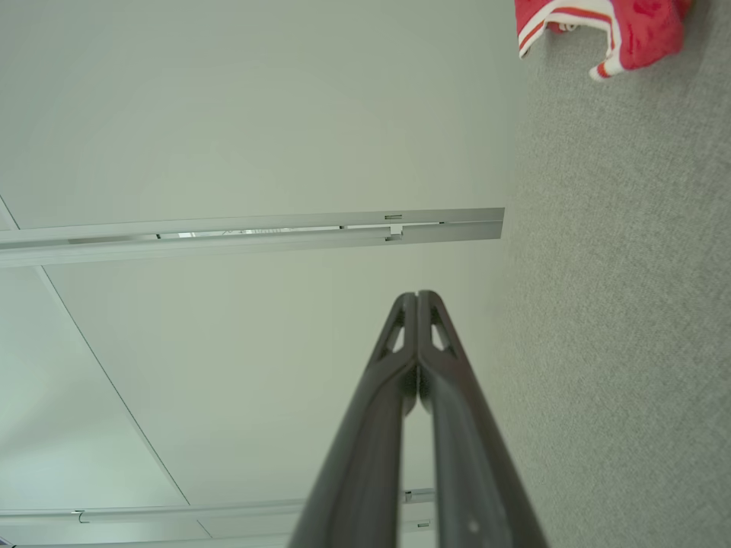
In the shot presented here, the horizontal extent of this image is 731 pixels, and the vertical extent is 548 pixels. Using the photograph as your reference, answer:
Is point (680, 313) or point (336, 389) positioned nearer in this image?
point (680, 313)

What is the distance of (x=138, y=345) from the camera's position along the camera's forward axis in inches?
36.61

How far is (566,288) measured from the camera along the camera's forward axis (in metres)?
0.251

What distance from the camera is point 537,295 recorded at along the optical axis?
0.985 feet

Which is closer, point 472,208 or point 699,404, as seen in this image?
point 699,404

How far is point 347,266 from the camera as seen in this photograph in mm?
829

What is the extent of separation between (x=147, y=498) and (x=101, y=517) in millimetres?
206

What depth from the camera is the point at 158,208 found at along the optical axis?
2.517 feet

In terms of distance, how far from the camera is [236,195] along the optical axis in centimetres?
75.3

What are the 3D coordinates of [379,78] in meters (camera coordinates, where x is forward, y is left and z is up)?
(0.638, -0.024, 0.330)

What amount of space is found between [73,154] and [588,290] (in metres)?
0.856

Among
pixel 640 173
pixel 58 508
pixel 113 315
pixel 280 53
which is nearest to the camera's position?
pixel 640 173

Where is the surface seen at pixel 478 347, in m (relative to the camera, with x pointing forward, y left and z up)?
(0.931, -0.284, -0.187)

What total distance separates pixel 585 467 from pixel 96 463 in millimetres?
1397

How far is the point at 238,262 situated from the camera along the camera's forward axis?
0.818 m

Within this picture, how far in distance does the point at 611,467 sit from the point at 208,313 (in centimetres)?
84.0

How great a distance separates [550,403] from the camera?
281 mm

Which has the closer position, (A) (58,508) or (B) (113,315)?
(B) (113,315)

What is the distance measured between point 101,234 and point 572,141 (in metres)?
0.865

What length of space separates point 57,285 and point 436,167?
833 mm

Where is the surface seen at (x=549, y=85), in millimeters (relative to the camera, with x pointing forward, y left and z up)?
(277, -141, 145)

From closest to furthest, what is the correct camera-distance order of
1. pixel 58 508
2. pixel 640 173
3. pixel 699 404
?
1. pixel 699 404
2. pixel 640 173
3. pixel 58 508

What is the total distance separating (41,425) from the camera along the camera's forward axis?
1.077 meters
